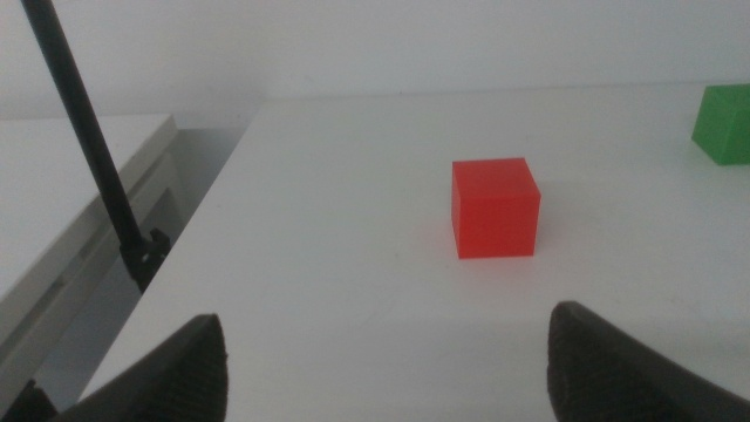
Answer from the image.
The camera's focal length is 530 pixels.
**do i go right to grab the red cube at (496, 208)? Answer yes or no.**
Yes.

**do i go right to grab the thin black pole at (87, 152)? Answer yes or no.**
No.

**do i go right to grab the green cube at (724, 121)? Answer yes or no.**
Yes.

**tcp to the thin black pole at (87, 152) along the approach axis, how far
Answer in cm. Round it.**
32 centimetres.

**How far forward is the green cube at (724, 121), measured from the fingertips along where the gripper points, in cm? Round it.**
33 centimetres.

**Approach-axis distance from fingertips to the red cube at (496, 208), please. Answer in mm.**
215 millimetres.

